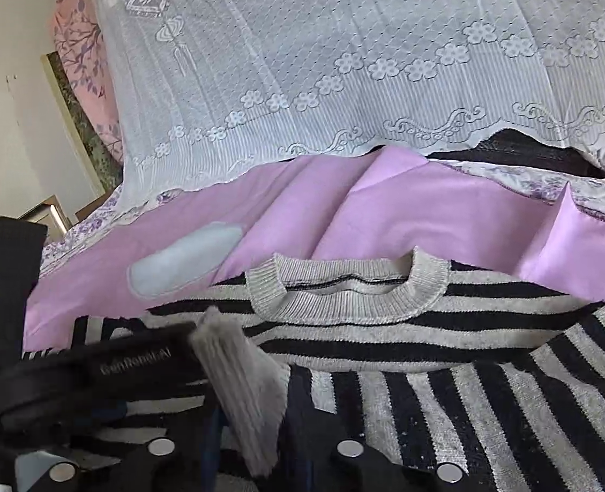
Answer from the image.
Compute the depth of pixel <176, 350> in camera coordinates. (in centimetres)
11.8

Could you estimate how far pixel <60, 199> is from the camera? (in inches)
47.6

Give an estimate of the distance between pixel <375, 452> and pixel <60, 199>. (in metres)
1.613

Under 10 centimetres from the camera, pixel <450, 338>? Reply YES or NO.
NO.

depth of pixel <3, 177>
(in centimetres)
97.4

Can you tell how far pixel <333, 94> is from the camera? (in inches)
21.8

